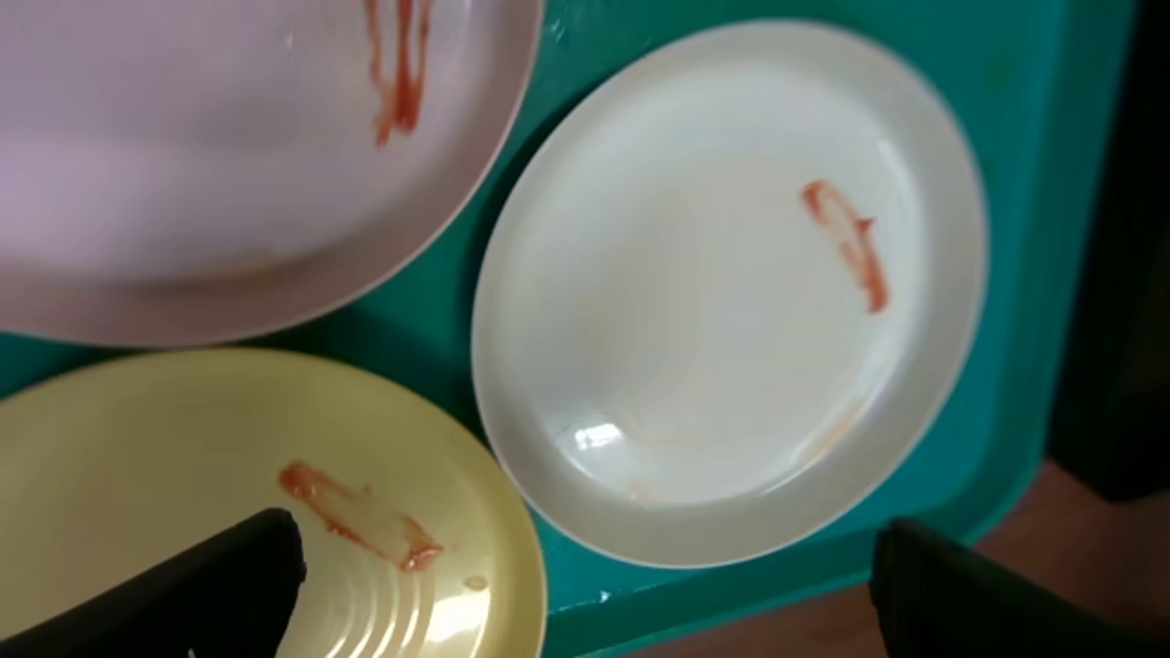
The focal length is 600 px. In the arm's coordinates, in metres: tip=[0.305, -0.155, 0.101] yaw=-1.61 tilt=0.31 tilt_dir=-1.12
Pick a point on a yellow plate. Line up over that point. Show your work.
Yellow plate: at (152, 441)
Spot straight below the gripper: (499, 343)
Offset right in the image ~ -0.101 m
Offset up in the image ~ -0.022 m
Image right, in the arm's axes = (cos(yaw), sin(yaw)) = (cos(-1.61), sin(-1.61)) = (-0.039, -0.999)
Image up, in the arm's axes = (-sin(yaw), cos(yaw)) = (0.999, -0.039)
Move = offset right * image right + offset up * image up = -0.101 * (-0.039, -0.999) + (-0.022) * (0.999, -0.039) = (-0.018, 0.102) m
Goal = tip + move = (0.305, -0.155) + (-0.018, 0.102) = (0.287, -0.053) m
Length of the move = sqrt((-0.018)**2 + 0.102**2) = 0.104 m
Lined up before the move (within 0.02 m)? 0.104 >= 0.02, so no
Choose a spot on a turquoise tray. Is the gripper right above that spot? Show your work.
Turquoise tray: at (1021, 61)
Spot straight below the gripper: (499, 343)
Offset right in the image ~ 0.194 m
Offset up in the image ~ 0.091 m
Image right, in the arm's axes = (cos(yaw), sin(yaw)) = (cos(-1.61), sin(-1.61)) = (-0.039, -0.999)
Image up, in the arm's axes = (-sin(yaw), cos(yaw)) = (0.999, -0.039)
Move = offset right * image right + offset up * image up = 0.194 * (-0.039, -0.999) + 0.091 * (0.999, -0.039) = (0.083, -0.197) m
Goal = tip + move = (0.305, -0.155) + (0.083, -0.197) = (0.388, -0.352) m
Length of the move = sqrt(0.083**2 + (-0.197)**2) = 0.214 m
Lined up (within 0.02 m)? 0.214 >= 0.02, so no
